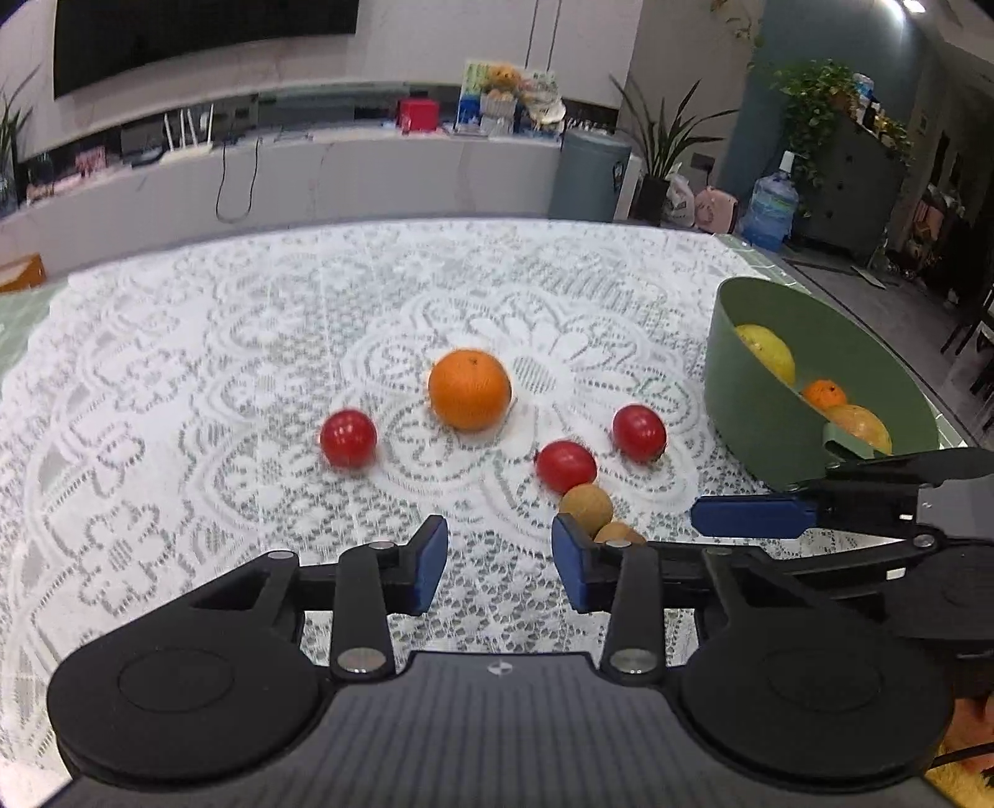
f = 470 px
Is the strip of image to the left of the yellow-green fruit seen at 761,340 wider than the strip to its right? yes
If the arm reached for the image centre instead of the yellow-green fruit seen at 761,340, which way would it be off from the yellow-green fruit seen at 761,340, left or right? left
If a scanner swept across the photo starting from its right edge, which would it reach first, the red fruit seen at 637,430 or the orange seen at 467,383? the red fruit
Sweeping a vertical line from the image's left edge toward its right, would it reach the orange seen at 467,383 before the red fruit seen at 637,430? yes
